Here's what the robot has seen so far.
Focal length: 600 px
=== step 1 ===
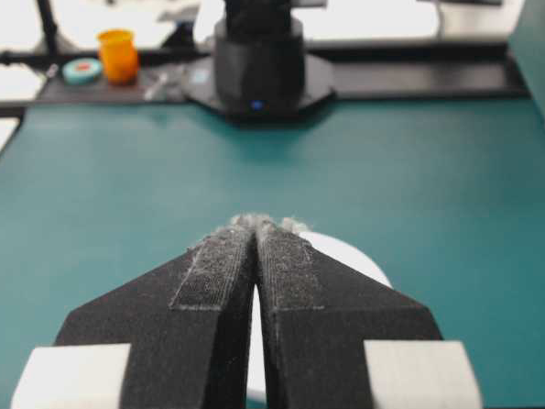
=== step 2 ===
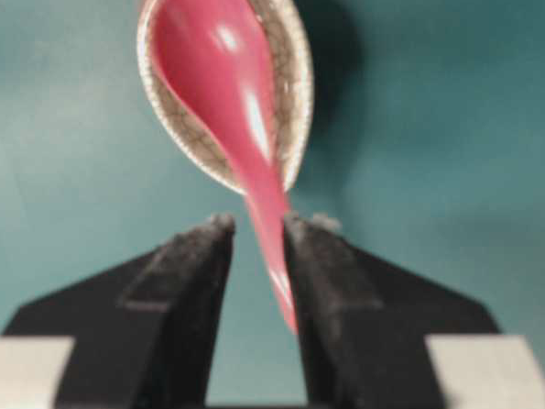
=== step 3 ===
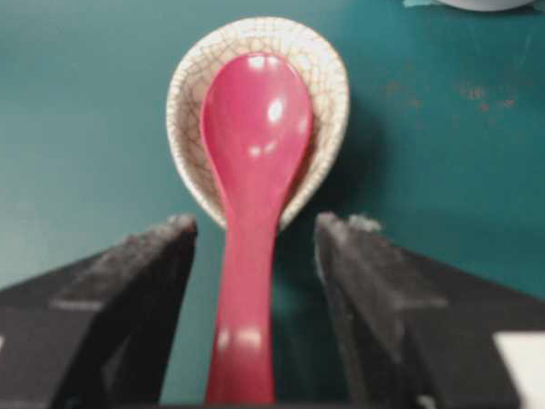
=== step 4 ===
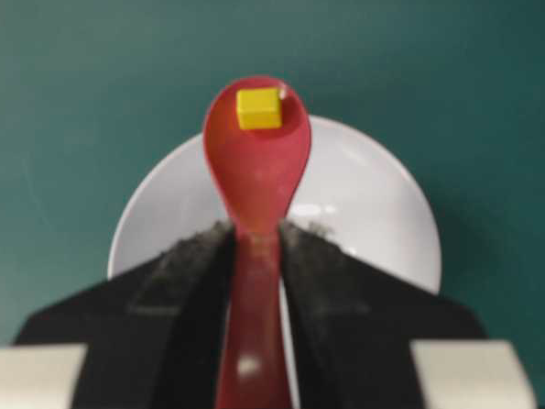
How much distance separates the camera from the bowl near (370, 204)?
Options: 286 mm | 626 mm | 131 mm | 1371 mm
286 mm

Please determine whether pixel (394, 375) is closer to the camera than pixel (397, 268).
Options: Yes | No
Yes

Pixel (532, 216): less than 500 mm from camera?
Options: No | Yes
Yes

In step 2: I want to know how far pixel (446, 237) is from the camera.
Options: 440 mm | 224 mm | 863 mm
224 mm

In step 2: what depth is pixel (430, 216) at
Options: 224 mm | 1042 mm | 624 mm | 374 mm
224 mm

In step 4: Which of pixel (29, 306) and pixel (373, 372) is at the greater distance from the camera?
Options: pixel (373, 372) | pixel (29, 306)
pixel (29, 306)

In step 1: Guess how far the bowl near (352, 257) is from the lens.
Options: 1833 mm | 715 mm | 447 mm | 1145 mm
447 mm

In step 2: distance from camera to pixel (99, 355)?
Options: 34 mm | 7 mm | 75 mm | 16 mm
75 mm

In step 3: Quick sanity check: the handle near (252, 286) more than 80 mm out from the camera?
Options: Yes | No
Yes

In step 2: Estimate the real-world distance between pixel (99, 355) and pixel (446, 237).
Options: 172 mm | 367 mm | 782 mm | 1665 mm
172 mm

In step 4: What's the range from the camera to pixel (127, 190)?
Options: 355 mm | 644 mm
355 mm

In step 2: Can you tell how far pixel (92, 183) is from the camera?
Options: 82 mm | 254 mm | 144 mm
254 mm

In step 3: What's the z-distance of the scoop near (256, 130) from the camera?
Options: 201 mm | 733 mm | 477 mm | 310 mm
201 mm

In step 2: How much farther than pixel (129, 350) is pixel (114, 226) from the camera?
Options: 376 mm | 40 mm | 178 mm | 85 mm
178 mm

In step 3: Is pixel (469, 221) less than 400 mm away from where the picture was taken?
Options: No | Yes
Yes

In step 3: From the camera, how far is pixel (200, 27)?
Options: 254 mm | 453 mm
254 mm

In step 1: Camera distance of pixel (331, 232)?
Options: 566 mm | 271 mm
566 mm

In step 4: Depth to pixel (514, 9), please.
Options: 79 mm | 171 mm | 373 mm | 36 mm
373 mm

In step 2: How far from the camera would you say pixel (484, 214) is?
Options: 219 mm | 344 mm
219 mm

